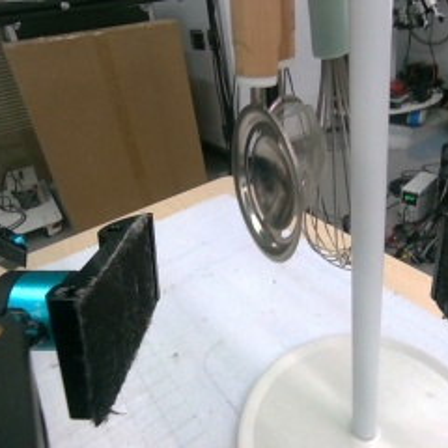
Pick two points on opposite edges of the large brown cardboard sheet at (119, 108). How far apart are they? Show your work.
Actual size: about 72.3 cm
Edge pixels: (39, 139), (187, 83)
Size in pixels = sqrt((187 - 39)^2 + (139 - 83)^2) = 158 px
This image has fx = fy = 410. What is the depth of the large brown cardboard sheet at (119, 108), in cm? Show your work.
Distance from the camera = focal length * actual size / size in pixels = 410 * 72.3 / 158 = 187.6 cm
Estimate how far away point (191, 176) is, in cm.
219.4
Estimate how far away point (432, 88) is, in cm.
294.6
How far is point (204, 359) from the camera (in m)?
0.427
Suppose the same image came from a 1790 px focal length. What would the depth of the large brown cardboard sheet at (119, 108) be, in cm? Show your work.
Distance from the camera = focal length * actual size / size in pixels = 1790 * 72.3 / 158 = 819.1 cm
